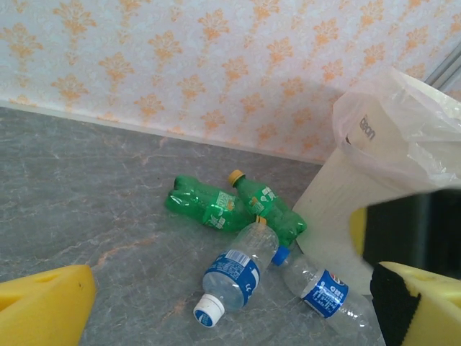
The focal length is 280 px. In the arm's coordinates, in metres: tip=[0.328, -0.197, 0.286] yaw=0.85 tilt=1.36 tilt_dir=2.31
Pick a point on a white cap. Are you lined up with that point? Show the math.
White cap: at (209, 310)
Where the gripper would land if lowered vertically: below the picture
Gap right in the picture ~ 0.078 m
Gap up in the picture ~ 0.096 m
Picture right, in the arm's axes = (cos(yaw), sin(yaw)) = (cos(0.85), sin(0.85)) = (0.660, 0.751)
Picture up, in the arm's axes = (-sin(yaw), cos(yaw)) = (-0.751, 0.660)
Move = gap right * picture right + gap up * picture up = 0.078 * (0.660, 0.751) + 0.096 * (-0.751, 0.660) = (-0.021, 0.122) m
Target = tip + move = (0.328, -0.197) + (-0.021, 0.122) = (0.307, -0.075) m
Length of the move = sqrt((-0.021)**2 + 0.122**2) = 0.124 m
Lined up (within 0.02 m)? 0.124 >= 0.02, so no
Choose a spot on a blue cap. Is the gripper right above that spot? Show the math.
Blue cap: at (281, 256)
Where the gripper would land if lowered vertically: below the picture
Gap right in the picture ~ 0.191 m
Gap up in the picture ~ 0.202 m
Picture right, in the arm's axes = (cos(yaw), sin(yaw)) = (cos(0.85), sin(0.85)) = (0.660, 0.751)
Picture up, in the arm's axes = (-sin(yaw), cos(yaw)) = (-0.751, 0.660)
Move = gap right * picture right + gap up * picture up = 0.191 * (0.660, 0.751) + 0.202 * (-0.751, 0.660) = (-0.026, 0.277) m
Target = tip + move = (0.328, -0.197) + (-0.026, 0.277) = (0.302, 0.080) m
Length of the move = sqrt((-0.026)**2 + 0.277**2) = 0.278 m
Lined up (within 0.02 m)? 0.278 >= 0.02, so no
